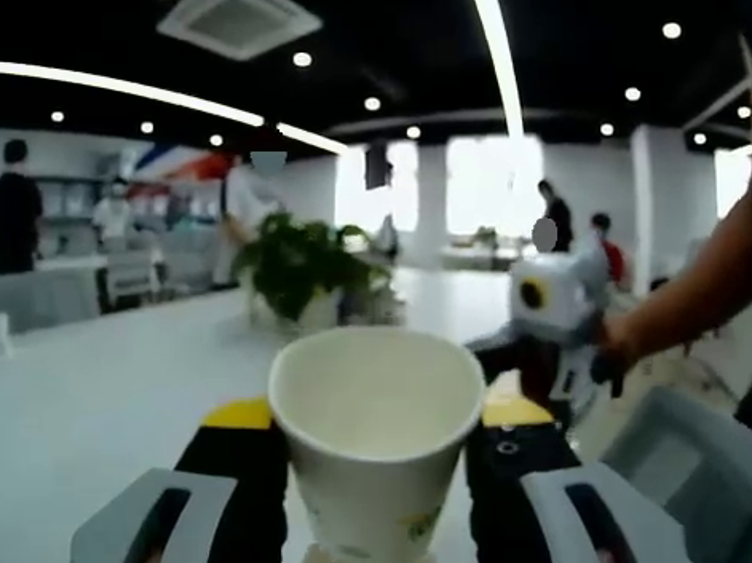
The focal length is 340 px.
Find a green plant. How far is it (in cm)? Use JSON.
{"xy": [297, 260], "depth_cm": 73.0}
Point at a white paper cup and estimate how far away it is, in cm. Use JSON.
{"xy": [369, 487], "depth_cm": 7.2}
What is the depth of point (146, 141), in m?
4.343
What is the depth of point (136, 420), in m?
0.372
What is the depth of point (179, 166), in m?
4.970
